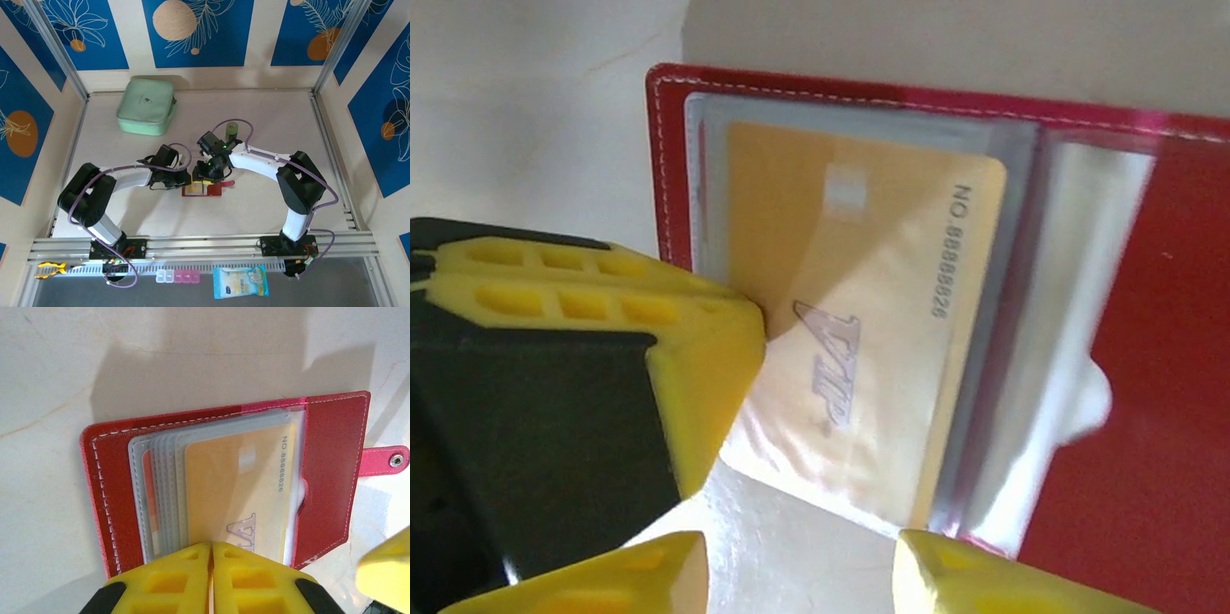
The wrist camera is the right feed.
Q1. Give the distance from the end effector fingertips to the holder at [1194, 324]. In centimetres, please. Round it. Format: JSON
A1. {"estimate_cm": 7}

